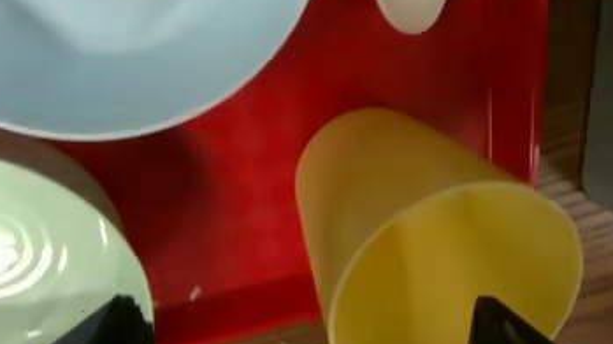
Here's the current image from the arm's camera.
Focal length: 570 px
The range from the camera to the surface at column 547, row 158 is 25.5 centimetres.
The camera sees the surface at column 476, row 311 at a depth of 9.3 centimetres.
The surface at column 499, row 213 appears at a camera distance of 18.3 centimetres.
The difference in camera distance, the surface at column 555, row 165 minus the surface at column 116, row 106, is 9.4 centimetres.
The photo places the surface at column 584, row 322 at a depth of 31.2 centimetres.
